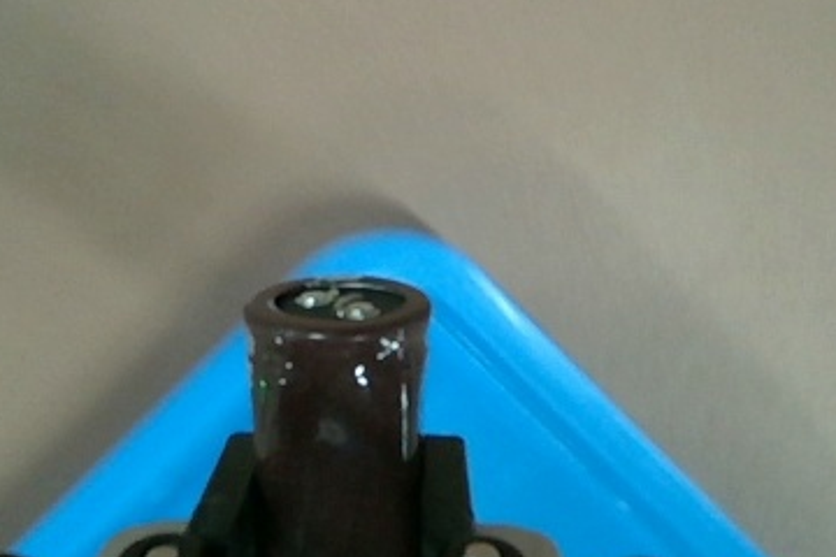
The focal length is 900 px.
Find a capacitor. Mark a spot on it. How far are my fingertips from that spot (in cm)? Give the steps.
Where the fingertips would meet: pixel (343, 519), depth ≈ 16.4 cm
Capacitor: pixel (337, 509), depth ≈ 13.5 cm
Forward = object depth - fingertip depth = 13.5 - 16.4 = -2.9 cm
Right of the fingertips ≈ 0.1 cm
Down from the fingertips ≈ -1.3 cm
Total distance = √(forward² + right² + down²) = √((-2.9)² + 0.1² + (-1.3)²) = 3.2 cm
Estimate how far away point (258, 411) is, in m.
0.139
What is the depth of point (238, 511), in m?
0.133
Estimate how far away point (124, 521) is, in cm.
26.7
